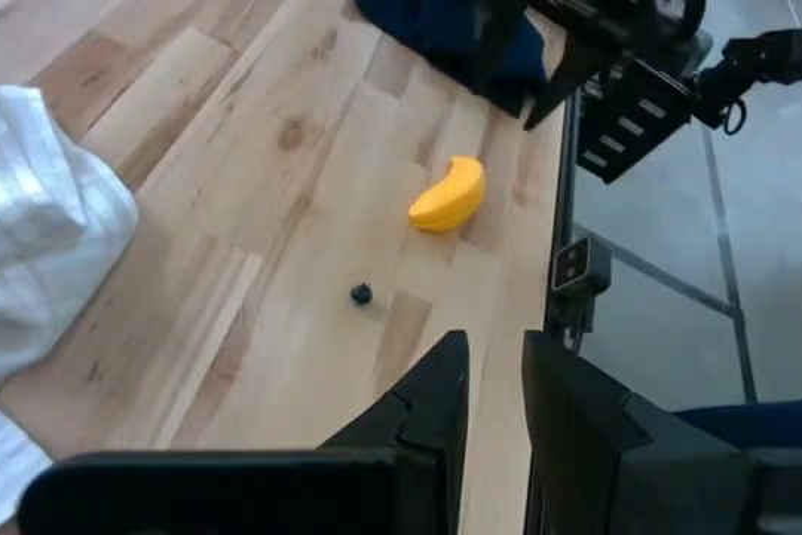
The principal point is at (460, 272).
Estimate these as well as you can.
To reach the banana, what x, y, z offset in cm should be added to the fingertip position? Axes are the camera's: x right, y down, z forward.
(-1.8, -8.0, 28.4)
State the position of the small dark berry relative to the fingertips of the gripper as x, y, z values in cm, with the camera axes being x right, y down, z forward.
(-7.7, -0.5, 23.3)
